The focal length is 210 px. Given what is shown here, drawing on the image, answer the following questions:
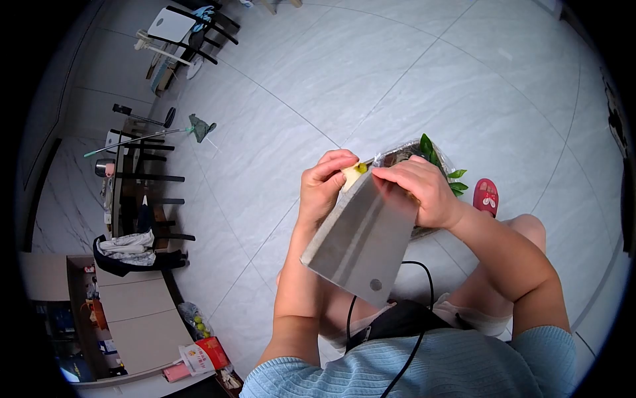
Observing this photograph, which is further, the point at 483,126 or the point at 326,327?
the point at 483,126

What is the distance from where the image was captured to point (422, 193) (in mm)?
234

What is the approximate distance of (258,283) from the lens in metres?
1.070

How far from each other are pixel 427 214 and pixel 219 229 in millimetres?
1339

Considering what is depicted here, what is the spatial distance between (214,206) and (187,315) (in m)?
1.233

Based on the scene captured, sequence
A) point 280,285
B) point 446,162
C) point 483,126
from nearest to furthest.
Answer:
point 280,285
point 446,162
point 483,126

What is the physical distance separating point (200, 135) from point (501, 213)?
6.763ft

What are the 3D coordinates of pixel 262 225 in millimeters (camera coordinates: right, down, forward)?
(-345, 110, 1080)

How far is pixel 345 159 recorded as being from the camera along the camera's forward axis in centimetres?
28.6

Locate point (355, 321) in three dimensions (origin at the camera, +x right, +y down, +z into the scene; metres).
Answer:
(0.069, 0.272, 0.422)

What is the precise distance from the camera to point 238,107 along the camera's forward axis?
124.5 cm

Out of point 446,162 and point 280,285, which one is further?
point 446,162

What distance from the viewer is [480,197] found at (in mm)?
581

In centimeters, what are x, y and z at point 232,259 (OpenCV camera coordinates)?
(-59.9, 35.1, 118.7)

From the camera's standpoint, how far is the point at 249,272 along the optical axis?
1112 mm

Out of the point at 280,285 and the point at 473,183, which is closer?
the point at 280,285

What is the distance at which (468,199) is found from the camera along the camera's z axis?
2.155 feet

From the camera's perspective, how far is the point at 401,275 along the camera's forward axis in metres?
0.748

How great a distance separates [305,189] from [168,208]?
235.2 cm

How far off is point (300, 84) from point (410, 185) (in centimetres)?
103.6

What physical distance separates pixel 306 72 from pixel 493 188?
1.113m

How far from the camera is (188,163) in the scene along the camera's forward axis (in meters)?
1.586

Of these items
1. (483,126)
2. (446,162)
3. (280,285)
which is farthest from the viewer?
(483,126)
